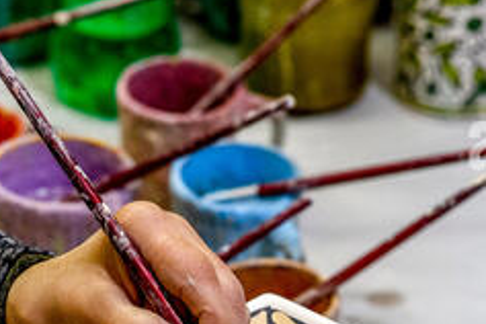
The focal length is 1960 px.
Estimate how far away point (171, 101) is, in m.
1.17
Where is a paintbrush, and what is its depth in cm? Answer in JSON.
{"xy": [132, 259], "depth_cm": 74.6}
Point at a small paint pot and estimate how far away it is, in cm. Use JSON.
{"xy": [48, 191], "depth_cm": 107.1}
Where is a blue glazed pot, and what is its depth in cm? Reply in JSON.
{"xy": [238, 210], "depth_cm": 98.4}
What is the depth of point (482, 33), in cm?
122.3
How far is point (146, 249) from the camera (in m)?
0.75
